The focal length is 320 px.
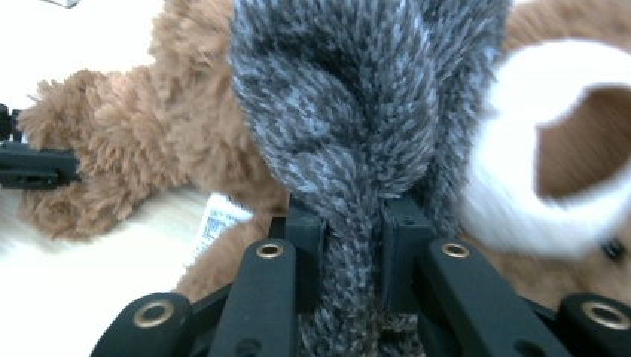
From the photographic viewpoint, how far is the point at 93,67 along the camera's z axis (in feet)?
0.855

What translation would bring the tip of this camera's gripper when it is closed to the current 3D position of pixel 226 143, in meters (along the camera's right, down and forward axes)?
(-0.047, -0.022, 0.027)

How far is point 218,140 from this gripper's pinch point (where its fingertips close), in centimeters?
6.3

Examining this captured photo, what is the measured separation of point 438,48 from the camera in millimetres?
78

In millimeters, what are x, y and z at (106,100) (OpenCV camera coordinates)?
(-110, -41, 169)

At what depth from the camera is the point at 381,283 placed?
0.278 ft

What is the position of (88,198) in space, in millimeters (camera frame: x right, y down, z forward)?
(-124, 11, 176)

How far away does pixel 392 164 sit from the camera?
0.082m

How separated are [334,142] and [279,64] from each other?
0.075 ft

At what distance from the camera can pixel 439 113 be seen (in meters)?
0.086

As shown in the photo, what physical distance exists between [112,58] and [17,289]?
18.5 centimetres

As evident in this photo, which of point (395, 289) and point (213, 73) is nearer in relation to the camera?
point (395, 289)

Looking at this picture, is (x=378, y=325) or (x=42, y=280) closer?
(x=378, y=325)

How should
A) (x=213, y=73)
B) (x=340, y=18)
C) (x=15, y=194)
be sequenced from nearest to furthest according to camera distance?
(x=340, y=18) < (x=213, y=73) < (x=15, y=194)

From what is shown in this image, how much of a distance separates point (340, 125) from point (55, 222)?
177 mm

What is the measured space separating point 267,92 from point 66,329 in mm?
168

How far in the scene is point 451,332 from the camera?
0.065 metres

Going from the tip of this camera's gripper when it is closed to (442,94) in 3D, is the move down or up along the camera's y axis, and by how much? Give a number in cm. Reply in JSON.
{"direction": "up", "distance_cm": 2.8}

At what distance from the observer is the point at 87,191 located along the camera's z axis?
17.6cm

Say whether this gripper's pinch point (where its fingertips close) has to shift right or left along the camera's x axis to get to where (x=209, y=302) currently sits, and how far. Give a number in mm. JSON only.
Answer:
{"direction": "left", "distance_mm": 31}

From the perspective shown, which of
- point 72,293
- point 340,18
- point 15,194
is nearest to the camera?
point 340,18

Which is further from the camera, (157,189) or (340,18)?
(157,189)

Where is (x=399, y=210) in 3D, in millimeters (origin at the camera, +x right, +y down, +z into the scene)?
(21, 8, 81)

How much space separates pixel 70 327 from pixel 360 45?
0.190 meters

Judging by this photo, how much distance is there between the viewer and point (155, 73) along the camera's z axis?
0.480ft

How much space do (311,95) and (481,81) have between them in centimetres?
4.4

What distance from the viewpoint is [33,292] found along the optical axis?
0.557ft
